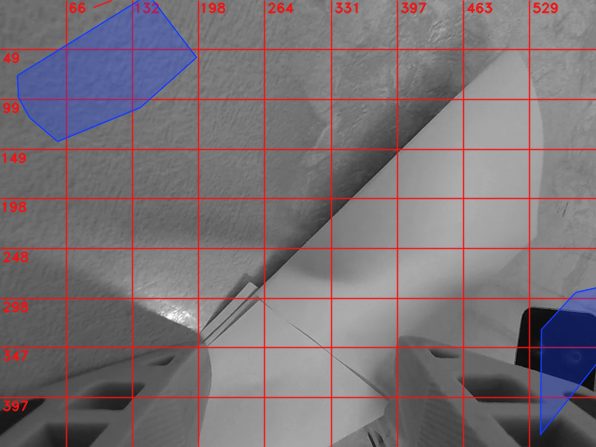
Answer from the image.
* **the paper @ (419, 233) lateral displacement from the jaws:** right 4.3 cm
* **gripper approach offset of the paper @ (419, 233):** 4.4 cm
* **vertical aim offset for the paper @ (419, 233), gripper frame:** up 1.2 cm
